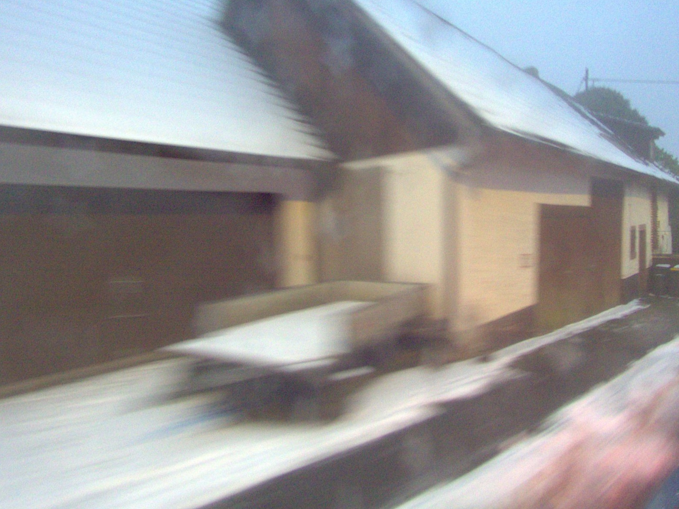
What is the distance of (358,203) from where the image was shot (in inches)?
267

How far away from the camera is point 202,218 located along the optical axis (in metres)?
6.31

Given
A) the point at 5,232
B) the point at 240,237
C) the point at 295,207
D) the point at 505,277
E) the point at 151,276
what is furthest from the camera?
the point at 295,207

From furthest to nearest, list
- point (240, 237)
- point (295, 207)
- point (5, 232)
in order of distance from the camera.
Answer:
point (295, 207) > point (240, 237) > point (5, 232)

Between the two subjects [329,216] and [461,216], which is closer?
[461,216]

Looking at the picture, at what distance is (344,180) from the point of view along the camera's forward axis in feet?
22.8

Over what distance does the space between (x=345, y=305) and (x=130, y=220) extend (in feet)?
9.91

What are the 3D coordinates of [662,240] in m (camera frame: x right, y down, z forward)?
(11.82, -0.50, 15.45)

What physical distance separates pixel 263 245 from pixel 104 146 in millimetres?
2718

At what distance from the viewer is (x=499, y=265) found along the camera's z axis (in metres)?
6.13

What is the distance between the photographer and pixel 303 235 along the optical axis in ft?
24.1

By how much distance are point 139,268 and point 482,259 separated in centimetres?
456

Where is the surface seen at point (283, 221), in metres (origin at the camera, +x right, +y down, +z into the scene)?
(-0.94, -0.53, 7.28)

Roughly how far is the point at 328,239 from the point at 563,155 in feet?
14.8

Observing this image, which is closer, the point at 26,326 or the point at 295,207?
the point at 26,326

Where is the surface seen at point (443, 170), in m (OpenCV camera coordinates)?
(1.38, -1.08, 5.67)

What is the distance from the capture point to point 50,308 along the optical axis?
5.02m

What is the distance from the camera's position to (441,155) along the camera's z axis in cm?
568

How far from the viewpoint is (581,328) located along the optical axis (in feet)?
26.0

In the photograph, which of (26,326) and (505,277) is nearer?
(26,326)

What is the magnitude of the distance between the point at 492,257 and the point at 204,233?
4.18m

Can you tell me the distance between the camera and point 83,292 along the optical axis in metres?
5.25

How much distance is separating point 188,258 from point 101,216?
4.06 ft
